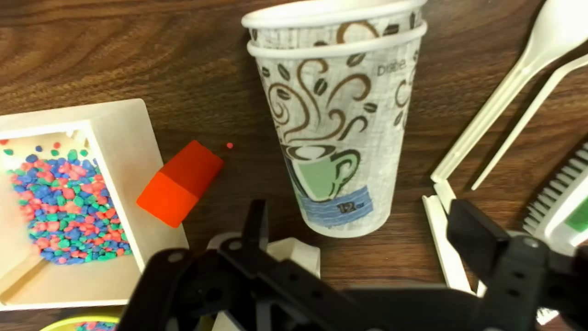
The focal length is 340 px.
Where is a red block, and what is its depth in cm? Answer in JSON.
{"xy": [181, 184], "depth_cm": 19.8}
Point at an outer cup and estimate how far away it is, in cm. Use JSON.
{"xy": [340, 124], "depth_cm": 15.7}
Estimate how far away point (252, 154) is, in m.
0.247
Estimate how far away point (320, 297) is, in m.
0.084
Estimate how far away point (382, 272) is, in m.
0.281
